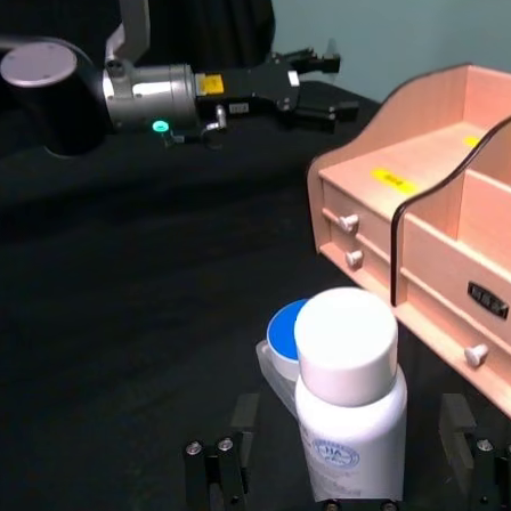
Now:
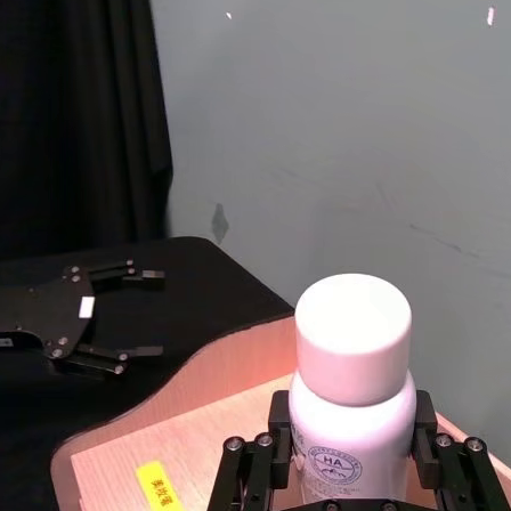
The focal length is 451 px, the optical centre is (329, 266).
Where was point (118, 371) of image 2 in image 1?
[332, 117]
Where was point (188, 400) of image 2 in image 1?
[388, 137]
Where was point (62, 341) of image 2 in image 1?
[286, 100]
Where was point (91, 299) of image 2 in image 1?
[295, 73]
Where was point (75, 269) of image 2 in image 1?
[274, 56]
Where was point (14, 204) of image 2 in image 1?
hidden
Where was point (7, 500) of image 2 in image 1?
[257, 234]
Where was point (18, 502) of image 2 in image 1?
[265, 234]
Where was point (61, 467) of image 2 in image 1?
[313, 179]
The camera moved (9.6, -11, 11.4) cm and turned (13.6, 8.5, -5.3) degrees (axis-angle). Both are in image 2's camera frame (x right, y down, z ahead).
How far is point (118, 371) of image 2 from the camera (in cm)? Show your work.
Same point in image 1: (332, 117)
Lens distortion: small
Corrected for the turn = (332, 117) rotated by (-13.6, -8.5, 5.3) degrees = (274, 226)
Shift in x = 274 - 118 = 156 px
Pixels from centre = 274 - 329 = -55 px
Depth = (focal length × move right - pixels from centre × move ahead) / shift = (451 × 9.6 - (-55) × 11.4) / 156 = (4329.6 - (-627)) / 156 = 4956.6 / 156 = 31.8 cm
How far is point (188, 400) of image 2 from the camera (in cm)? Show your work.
Same point in image 1: (388, 137)
Lens distortion: small
Corrected for the turn = (388, 137) rotated by (-13.6, -8.5, 5.3) degrees = (326, 251)
Shift in y = 251 - 400 = -149 px
Pixels from centre = 251 - 266 = -15 px
Depth = (focal length × move down - pixels from centre × move ahead) / shift = (451 × (-11) - (-15) × 11.4) / (-149) = (-4961 - (-171)) / (-149) = -4790 / (-149) = 32.1 cm
